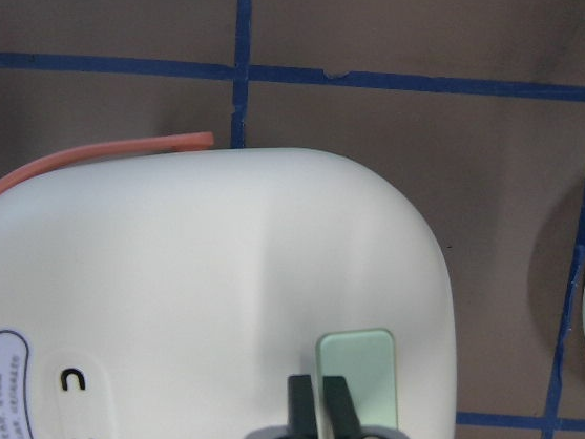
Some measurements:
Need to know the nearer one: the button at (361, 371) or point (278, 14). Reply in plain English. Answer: The button at (361, 371), by the look of it.
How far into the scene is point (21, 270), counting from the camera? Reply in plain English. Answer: Its depth is about 15.4cm.
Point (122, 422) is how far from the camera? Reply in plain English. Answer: Its depth is about 16.0cm.
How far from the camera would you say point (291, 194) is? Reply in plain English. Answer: The camera is 16.2cm from point (291, 194).
